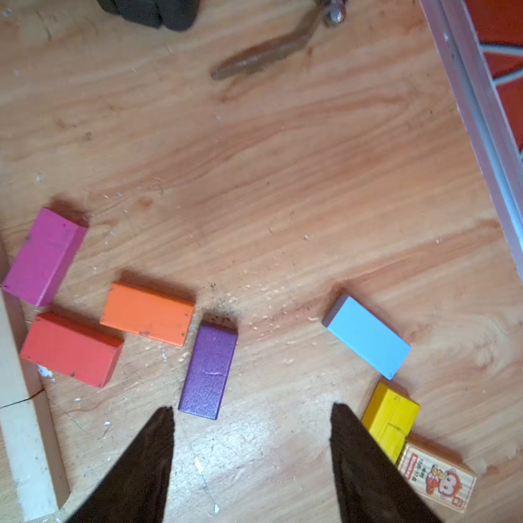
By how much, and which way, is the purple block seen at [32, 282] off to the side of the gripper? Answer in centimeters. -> 15.8 centimeters left.
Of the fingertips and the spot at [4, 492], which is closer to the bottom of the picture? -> The spot at [4, 492].
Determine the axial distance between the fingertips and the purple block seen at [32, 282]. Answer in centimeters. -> ~11.3 centimeters.
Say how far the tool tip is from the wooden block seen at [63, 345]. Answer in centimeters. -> ~17.5 centimeters.
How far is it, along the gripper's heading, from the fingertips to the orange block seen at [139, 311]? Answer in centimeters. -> ~10.9 centimeters.
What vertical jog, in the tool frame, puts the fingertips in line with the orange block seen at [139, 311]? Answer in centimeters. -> 4.0 centimeters down.
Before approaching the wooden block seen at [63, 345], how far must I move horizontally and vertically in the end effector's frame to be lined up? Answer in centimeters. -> 13.6 centimeters left, 5.7 centimeters down.
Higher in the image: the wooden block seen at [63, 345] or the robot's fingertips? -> The wooden block seen at [63, 345].
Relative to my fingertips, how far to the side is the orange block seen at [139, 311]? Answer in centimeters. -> 8.5 centimeters left.
